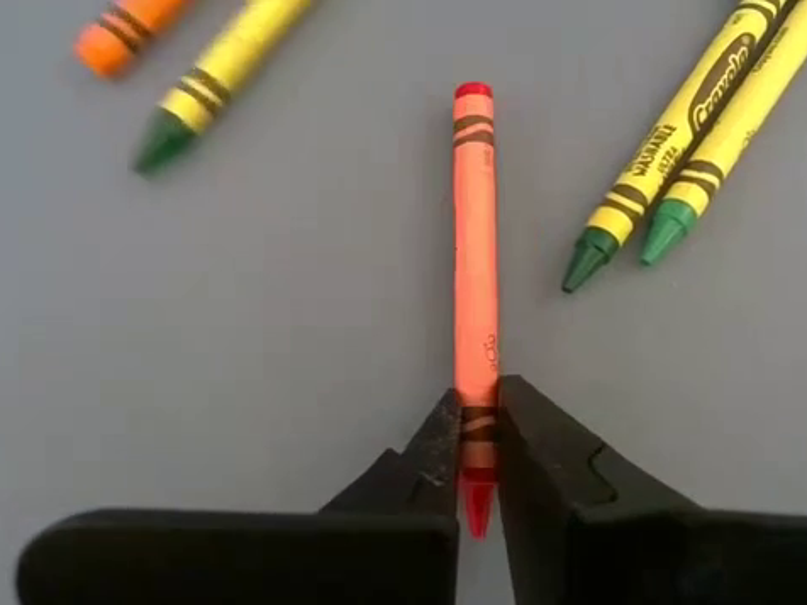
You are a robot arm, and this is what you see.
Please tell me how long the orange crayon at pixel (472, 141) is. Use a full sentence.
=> Taking its longest dimension, the orange crayon at pixel (472, 141) measures about 85 mm.
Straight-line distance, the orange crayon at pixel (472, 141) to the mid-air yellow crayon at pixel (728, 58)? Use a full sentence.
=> As the crow flies, the orange crayon at pixel (472, 141) to the mid-air yellow crayon at pixel (728, 58) is 58 mm.
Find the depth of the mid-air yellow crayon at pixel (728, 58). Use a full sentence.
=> The z-distance from the camera to the mid-air yellow crayon at pixel (728, 58) is 114 mm.
